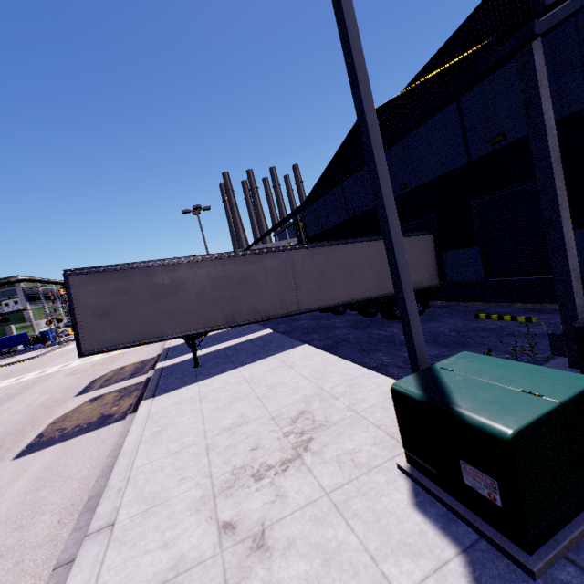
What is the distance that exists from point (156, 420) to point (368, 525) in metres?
5.56

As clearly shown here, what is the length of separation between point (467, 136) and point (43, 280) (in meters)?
85.4

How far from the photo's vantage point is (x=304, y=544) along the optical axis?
2887 millimetres

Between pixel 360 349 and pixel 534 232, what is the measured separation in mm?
7706

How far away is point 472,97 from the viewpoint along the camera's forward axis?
1130 centimetres

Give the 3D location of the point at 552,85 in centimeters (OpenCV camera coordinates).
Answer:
(809, -642, 907)

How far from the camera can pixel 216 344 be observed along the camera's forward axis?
46.5 ft

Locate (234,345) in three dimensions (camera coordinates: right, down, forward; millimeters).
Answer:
(-2528, 2367, 12945)

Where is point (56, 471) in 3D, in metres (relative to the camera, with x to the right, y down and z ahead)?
(-4.93, 3.75, 6.11)

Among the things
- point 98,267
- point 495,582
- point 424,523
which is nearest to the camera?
point 495,582

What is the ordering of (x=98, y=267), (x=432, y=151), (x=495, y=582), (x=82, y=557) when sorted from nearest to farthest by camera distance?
(x=495, y=582) → (x=82, y=557) → (x=98, y=267) → (x=432, y=151)

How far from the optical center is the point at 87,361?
2077 cm

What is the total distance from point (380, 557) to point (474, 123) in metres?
14.1

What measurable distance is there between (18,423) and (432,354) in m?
13.8

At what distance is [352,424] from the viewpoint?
471 centimetres

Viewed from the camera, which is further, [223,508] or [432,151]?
[432,151]

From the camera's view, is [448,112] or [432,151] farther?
[432,151]

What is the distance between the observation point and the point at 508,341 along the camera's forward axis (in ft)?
27.6

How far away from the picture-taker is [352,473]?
3672mm

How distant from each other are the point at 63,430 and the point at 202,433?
5698 mm

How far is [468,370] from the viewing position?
3283mm

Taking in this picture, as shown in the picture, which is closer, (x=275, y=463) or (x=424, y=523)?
(x=424, y=523)

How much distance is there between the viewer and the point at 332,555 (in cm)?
271
